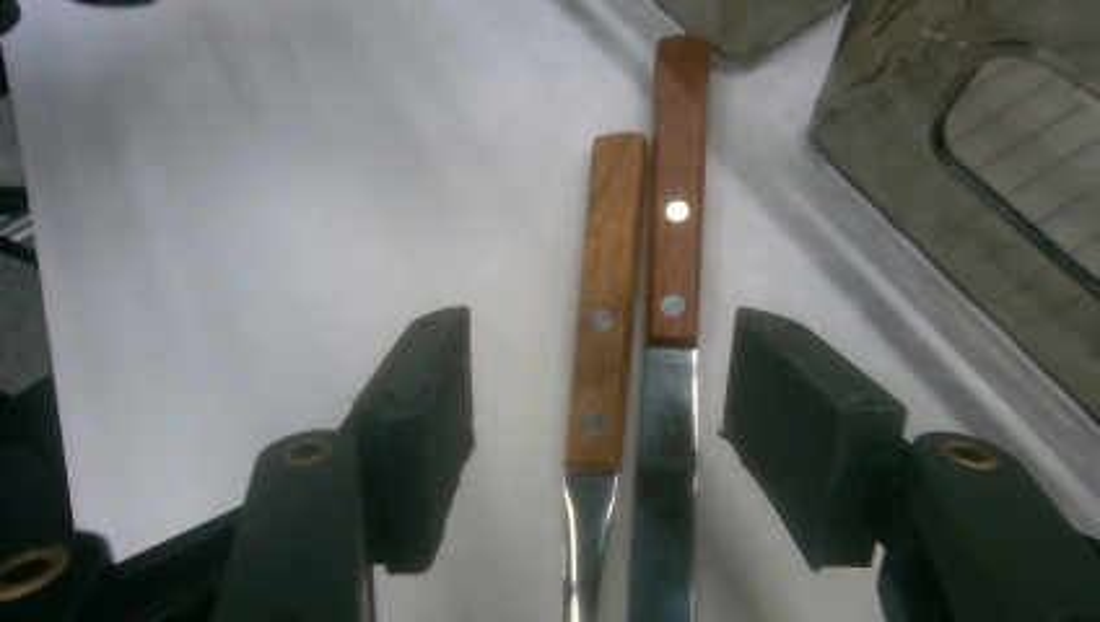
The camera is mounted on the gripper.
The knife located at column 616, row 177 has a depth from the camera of 16cm.
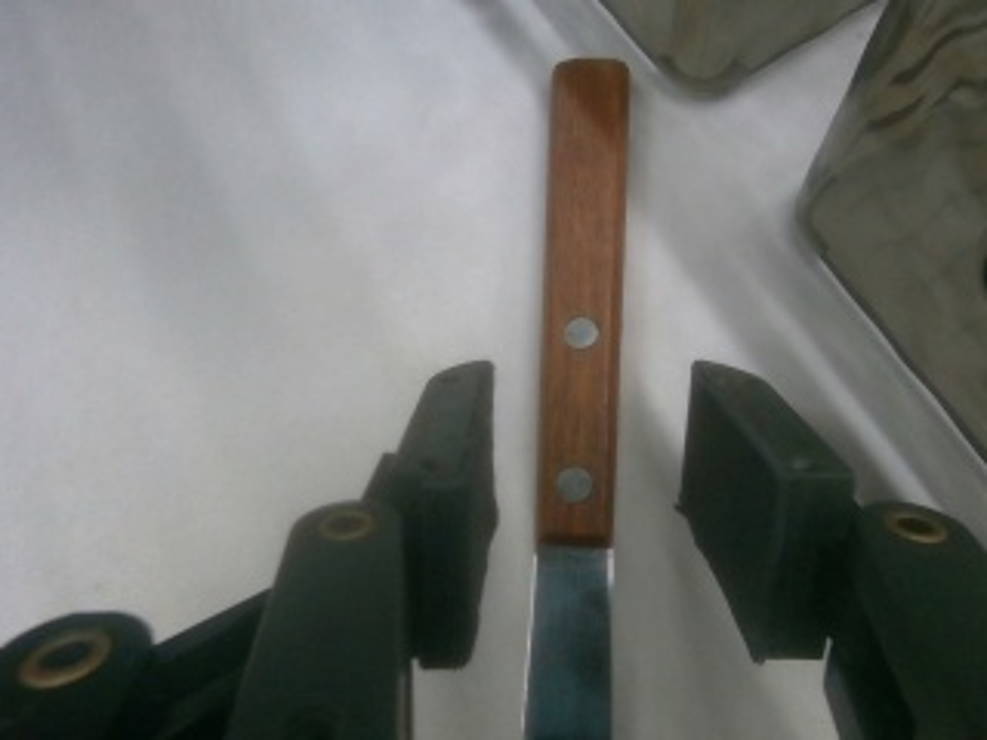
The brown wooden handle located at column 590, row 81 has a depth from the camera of 13cm.
